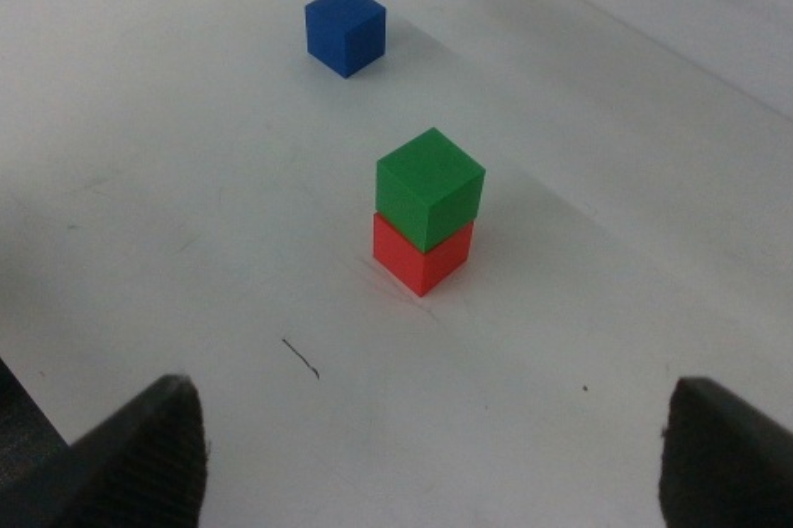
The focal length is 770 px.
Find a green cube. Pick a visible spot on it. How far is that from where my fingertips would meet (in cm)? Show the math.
Where the fingertips would meet: at (438, 425), depth ≈ 11.9 cm
Green cube: at (432, 177), depth ≈ 47.8 cm
Ahead = object depth - fingertip depth = 47.8 - 11.9 = 35.9 cm
Right of the fingertips ≈ 1.6 cm
Down from the fingertips ≈ -5.9 cm
Straight-line distance = sqrt(ahead^2 + right^2 + down^2) = sqrt(35.9^2 + 1.6^2 + (-5.9)^2) = 36.4 cm
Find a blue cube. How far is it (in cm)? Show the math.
Position in the image: (345, 16)
Opposite edges: (309, 52), (381, 7)
Apparent size = sqrt((381 - 309)^2 + (52 - 7)^2) = 85 px
Physical size ≈ 7.8 cm
Depth = focal length * physical size / apparent size = 770 * 7.8 / 85 = 70.7 cm
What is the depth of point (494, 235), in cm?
58.5
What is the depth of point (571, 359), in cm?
52.8
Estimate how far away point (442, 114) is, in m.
0.654
